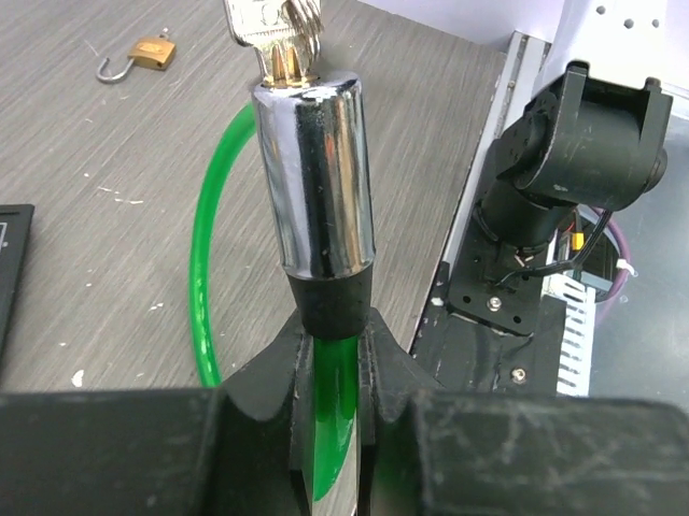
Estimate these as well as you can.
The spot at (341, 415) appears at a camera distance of 12.0 cm.
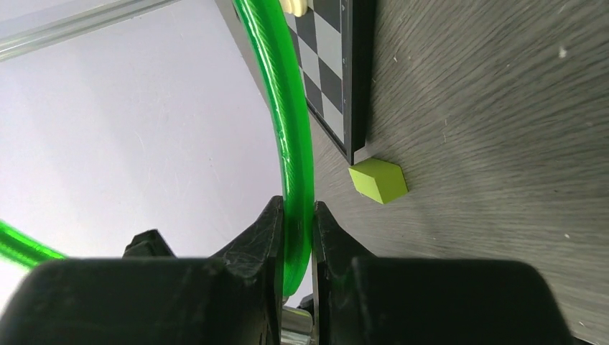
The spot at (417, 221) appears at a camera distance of 25.8 cm.
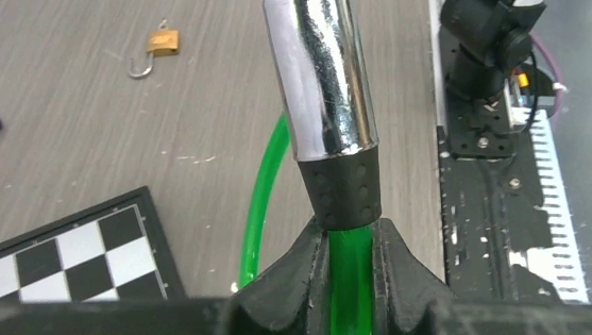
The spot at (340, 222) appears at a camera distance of 11.4 cm.
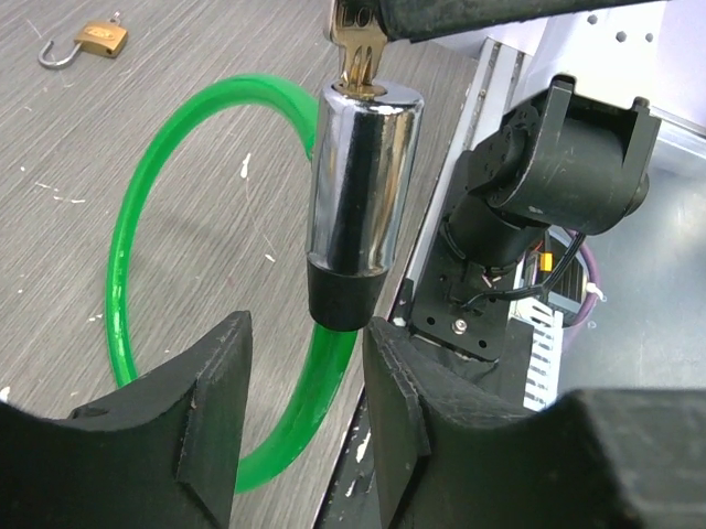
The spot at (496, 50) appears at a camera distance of 57.4 cm.
